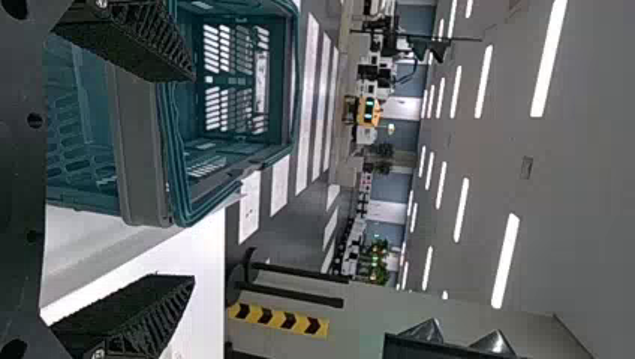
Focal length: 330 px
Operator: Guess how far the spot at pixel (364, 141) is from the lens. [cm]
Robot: 929.4 centimetres
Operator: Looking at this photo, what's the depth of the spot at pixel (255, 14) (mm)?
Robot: 453 millimetres
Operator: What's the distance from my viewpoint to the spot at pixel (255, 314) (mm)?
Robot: 2530 millimetres
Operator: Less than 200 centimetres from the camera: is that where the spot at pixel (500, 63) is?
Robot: No
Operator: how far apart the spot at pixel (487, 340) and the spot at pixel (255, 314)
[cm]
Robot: 162.4 centimetres
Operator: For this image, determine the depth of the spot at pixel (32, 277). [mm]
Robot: 126 millimetres
